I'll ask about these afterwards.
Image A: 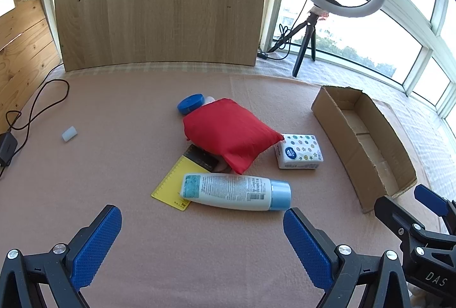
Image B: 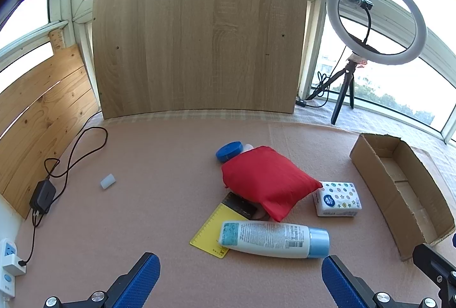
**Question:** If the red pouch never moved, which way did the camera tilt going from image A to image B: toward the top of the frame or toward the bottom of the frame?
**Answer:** toward the top of the frame

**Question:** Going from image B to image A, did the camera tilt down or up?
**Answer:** down

